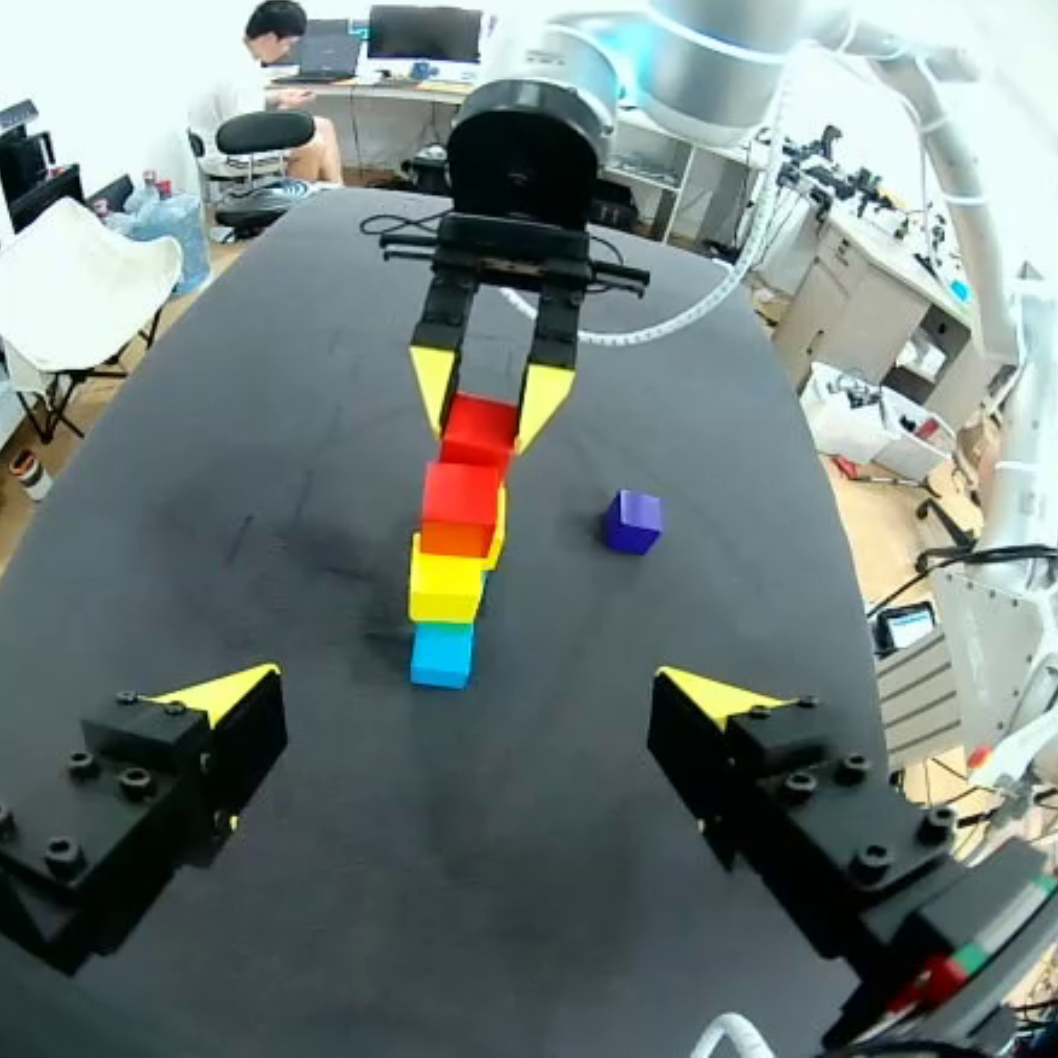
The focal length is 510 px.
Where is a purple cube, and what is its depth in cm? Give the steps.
Pixel: (634, 518)
Edge pixels: (632, 491), (632, 554)
Apparent span = 554 − 491 = 63 px
Physical span ≈ 4.3 cm
Depth = focal length × physical span / apparent span = 510 × 4.3 / 63 = 34.8 cm
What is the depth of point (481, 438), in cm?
22.2
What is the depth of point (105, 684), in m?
0.236
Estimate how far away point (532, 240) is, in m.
0.227
